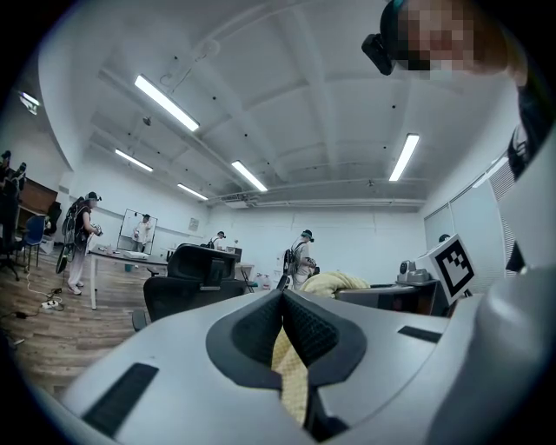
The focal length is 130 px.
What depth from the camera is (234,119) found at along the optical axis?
2.339 metres

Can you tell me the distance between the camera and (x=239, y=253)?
4029mm

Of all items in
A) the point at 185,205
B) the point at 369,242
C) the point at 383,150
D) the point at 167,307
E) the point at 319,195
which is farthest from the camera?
the point at 185,205

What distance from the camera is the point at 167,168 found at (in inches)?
136.80

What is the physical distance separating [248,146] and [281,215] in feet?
7.882

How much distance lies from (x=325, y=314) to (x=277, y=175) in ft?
13.863

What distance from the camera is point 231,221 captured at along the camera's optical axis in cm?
537.0

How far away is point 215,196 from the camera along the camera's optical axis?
483.7 cm

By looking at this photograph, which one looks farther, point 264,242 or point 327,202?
point 264,242

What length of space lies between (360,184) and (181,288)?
4.388 meters

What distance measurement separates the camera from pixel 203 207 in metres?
5.743

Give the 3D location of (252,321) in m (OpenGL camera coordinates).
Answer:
(-0.016, -0.059, -0.068)

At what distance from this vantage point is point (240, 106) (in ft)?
6.728

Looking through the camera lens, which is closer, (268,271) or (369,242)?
(369,242)

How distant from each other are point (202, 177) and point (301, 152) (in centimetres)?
364.7

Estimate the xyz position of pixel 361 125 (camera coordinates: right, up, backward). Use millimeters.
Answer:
(1718, 2037, -2088)

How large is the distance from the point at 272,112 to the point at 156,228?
5378 mm

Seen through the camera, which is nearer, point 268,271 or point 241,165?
point 241,165

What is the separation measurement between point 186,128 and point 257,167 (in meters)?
2.244

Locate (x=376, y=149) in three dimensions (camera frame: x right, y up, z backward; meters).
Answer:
(2.401, 1.814, -2.551)

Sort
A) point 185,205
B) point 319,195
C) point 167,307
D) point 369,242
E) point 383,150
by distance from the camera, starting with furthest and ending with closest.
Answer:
point 185,205 → point 319,195 → point 369,242 → point 383,150 → point 167,307

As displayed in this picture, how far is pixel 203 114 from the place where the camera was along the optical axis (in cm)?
215.2

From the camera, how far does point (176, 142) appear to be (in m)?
2.709
